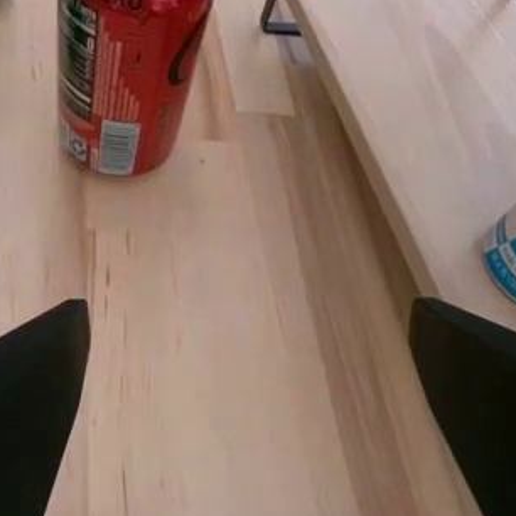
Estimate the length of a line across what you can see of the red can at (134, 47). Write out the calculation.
Physical size ≈ 6.1 cm
Edges: (58, 47), (199, 47)
Size in the image = 199 − 58 = 141 px
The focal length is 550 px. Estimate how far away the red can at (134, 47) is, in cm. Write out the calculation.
Depth = focal length × physical size ÷ size in the image = 550 × 6.1 ÷ 141 = 23.8 cm
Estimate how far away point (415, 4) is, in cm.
37.9
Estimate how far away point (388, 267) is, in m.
0.30
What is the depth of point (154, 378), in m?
0.24
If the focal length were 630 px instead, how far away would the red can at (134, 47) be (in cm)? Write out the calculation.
Depth = focal length × physical size ÷ size in the image = 630 × 6.1 ÷ 141 = 27.3 cm
